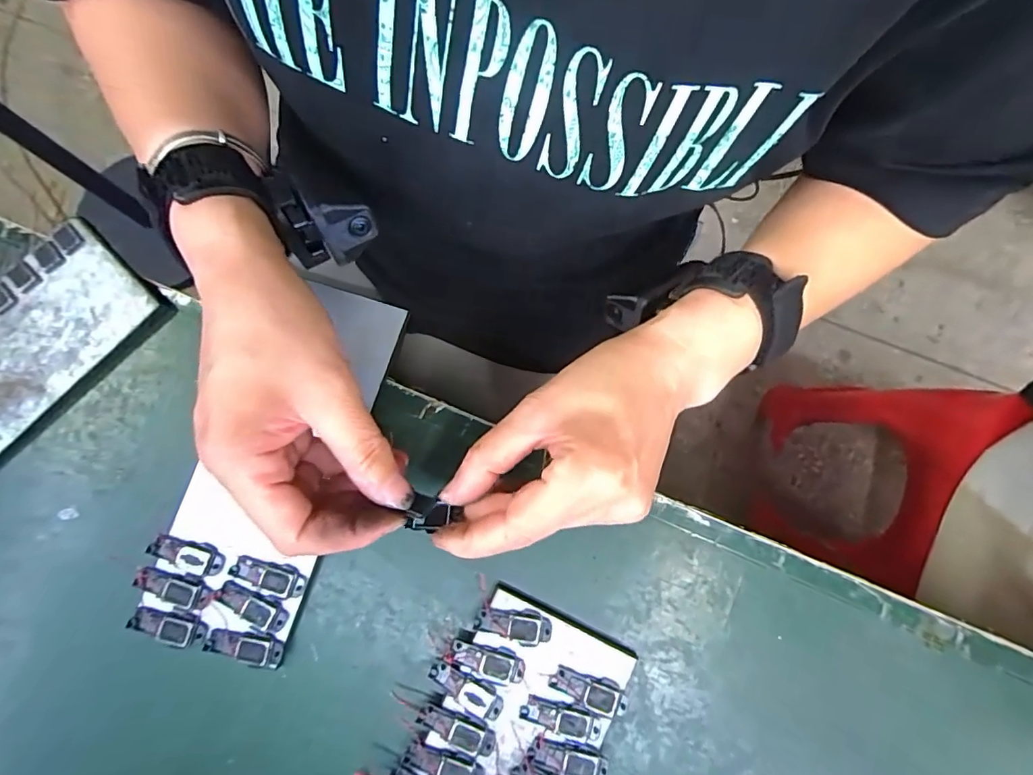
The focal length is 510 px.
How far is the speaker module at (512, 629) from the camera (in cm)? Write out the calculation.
Opposite edges: (480, 611), (551, 635)
Real size ≈ 3.9 cm
Size in pixels = √((551 - 480)² + (635 - 611)²) = 75 px
Depth = focal length · real size / size in pixels = 510 · 3.9 / 75 = 26.5 cm
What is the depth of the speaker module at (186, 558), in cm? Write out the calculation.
Opposite edges: (149, 545), (224, 567)
Real size ≈ 4.1 cm
Size in pixels = √((224 - 149)² + (567 - 545)²) = 78 px
Depth = focal length · real size / size in pixels = 510 · 4.1 / 78 = 26.8 cm
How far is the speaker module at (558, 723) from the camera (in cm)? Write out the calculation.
Opposite edges: (520, 706), (603, 737)
Real size ≈ 4.4 cm
Size in pixels = √((603 - 520)² + (737 - 706)²) = 89 px
Depth = focal length · real size / size in pixels = 510 · 4.4 / 89 = 25.2 cm
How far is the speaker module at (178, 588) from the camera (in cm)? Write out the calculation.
Opposite edges: (136, 576), (208, 601)
Real size ≈ 4.0 cm
Size in pixels = √((208 - 136)² + (601 - 576)²) = 76 px
Depth = focal length · real size / size in pixels = 510 · 4.0 / 76 = 26.8 cm
